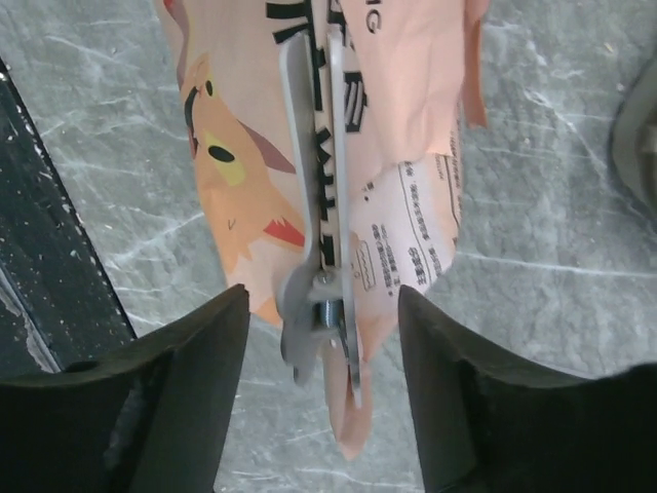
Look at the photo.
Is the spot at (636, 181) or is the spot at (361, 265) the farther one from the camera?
spot at (636, 181)
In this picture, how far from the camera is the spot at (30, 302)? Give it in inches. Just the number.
11.2
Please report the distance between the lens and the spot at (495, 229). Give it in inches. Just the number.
11.1
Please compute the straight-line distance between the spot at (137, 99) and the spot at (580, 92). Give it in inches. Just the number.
10.9
